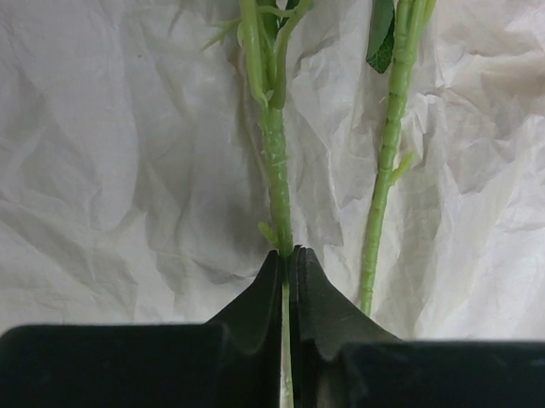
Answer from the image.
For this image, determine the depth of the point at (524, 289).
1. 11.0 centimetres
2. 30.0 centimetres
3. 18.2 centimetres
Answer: 3.
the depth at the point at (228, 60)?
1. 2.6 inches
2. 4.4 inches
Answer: 2.
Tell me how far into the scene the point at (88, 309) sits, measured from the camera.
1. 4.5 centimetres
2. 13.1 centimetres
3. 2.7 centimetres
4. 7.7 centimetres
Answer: 2.
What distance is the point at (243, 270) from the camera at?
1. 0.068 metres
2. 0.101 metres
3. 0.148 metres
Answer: 3.
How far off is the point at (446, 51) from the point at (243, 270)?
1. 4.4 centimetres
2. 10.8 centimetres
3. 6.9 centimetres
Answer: 2.
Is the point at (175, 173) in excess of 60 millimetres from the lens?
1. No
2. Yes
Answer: 2.
